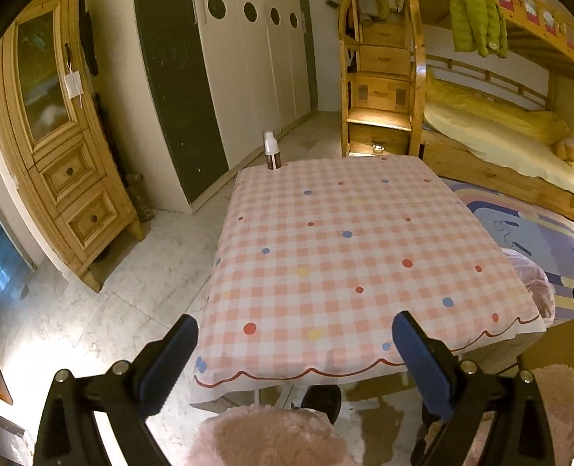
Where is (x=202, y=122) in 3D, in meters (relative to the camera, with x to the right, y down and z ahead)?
(-0.447, -0.593, 1.133)

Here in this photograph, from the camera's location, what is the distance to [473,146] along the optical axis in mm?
1035

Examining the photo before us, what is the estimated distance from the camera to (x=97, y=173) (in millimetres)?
800

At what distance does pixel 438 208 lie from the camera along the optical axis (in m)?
0.378

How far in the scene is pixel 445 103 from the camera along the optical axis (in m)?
1.483

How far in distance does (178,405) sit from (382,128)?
173.6 cm

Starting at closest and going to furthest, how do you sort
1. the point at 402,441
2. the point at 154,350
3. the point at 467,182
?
the point at 154,350
the point at 402,441
the point at 467,182

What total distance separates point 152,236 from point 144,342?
2.056 feet

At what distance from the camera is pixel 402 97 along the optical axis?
1.373 m

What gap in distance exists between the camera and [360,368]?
0.208 m

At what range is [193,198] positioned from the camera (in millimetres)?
1218

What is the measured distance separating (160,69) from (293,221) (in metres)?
0.995

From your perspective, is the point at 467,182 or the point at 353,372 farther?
the point at 467,182

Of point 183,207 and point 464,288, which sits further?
point 183,207

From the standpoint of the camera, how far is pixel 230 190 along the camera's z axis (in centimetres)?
138.6

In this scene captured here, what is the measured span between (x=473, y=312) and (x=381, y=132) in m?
1.483

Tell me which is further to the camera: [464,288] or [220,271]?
[220,271]

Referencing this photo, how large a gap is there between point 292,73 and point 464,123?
5.029 feet

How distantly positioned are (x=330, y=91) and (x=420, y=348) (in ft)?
9.800

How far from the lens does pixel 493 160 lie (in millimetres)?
1012

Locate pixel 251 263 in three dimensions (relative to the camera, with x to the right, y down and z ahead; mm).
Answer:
(-49, 42, 331)

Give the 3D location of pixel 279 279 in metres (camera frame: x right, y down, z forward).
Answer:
(-0.009, 0.059, 0.303)

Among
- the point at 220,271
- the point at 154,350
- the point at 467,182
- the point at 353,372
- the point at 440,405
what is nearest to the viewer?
the point at 440,405
